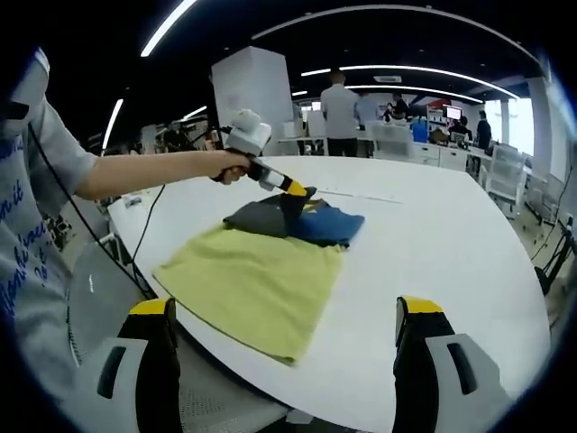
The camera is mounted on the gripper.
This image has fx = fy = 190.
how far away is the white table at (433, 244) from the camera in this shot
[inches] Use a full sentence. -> From the lens, the white table at (433, 244) is about 12.6 inches away.
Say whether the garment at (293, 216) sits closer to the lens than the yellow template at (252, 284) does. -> No.
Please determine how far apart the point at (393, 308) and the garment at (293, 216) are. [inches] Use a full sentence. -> A straight line from the point at (393, 308) to the garment at (293, 216) would be 10.1 inches long.
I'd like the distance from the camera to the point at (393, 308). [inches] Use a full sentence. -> The distance from the camera to the point at (393, 308) comes out to 8.8 inches.
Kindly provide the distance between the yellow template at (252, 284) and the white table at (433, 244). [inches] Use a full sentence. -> The estimated distance from the white table at (433, 244) to the yellow template at (252, 284) is 15.0 inches.
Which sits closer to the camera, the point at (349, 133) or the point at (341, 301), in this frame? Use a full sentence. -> Comparing the point at (349, 133) and the point at (341, 301), the smaller distance from the camera belongs to the point at (341, 301).
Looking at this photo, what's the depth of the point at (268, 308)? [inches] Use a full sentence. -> From where the picture was taken, the point at (268, 308) is about 10.5 inches away.
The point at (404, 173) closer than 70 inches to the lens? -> Yes.
